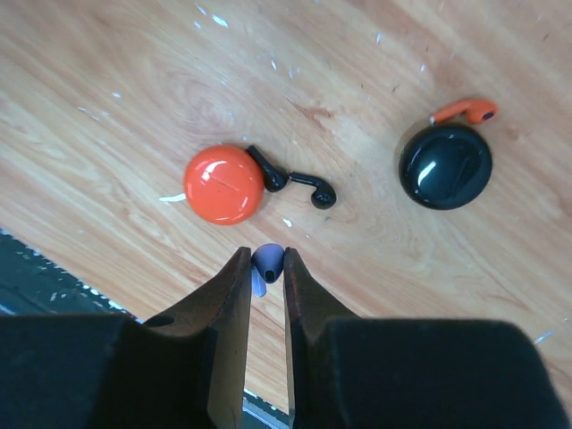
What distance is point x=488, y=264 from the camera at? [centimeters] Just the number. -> 22.3
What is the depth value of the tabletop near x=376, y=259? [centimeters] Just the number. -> 23.1
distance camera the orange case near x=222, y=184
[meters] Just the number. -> 0.203
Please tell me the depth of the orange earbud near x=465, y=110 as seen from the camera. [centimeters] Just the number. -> 18.9
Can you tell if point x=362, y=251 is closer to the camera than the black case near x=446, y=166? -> no
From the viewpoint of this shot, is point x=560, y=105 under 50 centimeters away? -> yes
